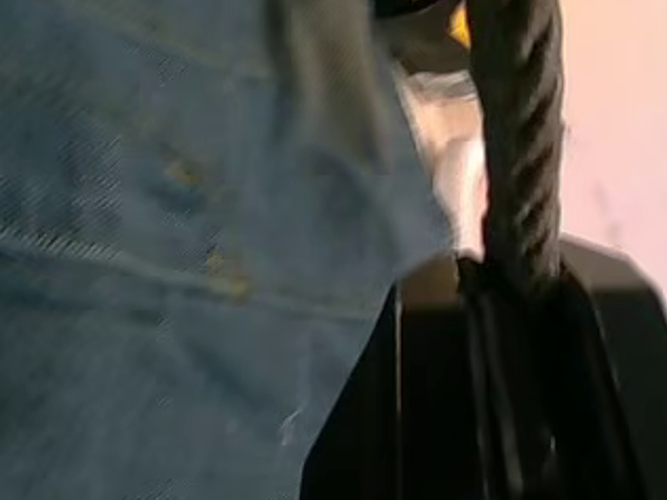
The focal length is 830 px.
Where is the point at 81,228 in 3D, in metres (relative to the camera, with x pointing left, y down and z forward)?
(0.060, -0.005, 0.207)

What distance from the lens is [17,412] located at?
17.6cm

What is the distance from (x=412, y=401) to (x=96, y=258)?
15.5 centimetres

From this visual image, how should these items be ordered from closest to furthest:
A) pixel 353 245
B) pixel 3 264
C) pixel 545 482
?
pixel 545 482
pixel 3 264
pixel 353 245

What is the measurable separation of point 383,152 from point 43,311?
0.20m

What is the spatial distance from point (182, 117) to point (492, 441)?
21.5 cm

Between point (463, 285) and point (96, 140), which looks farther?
point (96, 140)

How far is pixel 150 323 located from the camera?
0.709 feet

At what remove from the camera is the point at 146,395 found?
20.8 cm

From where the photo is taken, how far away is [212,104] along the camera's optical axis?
0.28 metres

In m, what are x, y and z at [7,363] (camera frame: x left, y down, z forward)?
(0.068, 0.024, 0.180)

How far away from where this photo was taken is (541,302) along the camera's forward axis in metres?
0.08

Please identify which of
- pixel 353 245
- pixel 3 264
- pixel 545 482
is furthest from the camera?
pixel 353 245

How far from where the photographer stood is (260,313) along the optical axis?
25.8cm

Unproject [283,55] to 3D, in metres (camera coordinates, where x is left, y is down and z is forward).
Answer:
(0.019, -0.077, 0.335)

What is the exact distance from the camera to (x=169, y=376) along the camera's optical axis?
0.713ft

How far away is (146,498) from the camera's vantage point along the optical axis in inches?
7.69

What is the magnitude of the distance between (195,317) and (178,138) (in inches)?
2.31

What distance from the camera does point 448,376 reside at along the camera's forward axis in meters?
0.07

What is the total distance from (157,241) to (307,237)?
0.265ft

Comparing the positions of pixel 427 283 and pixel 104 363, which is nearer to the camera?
pixel 427 283

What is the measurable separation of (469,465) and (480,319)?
0.02 m
